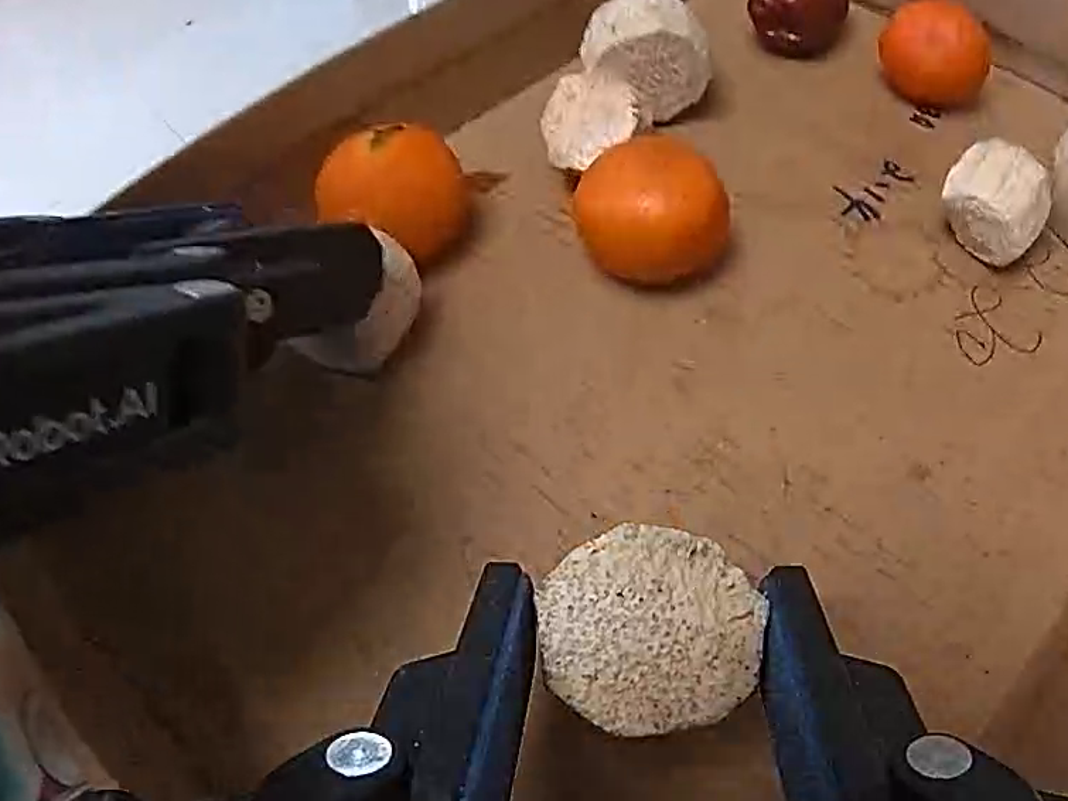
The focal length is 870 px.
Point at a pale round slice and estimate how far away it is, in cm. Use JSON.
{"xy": [652, 627], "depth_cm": 11.2}
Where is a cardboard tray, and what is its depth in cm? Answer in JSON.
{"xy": [990, 462], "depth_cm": 16.3}
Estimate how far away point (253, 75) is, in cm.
166.3
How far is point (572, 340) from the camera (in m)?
0.183
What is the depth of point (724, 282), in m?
0.193
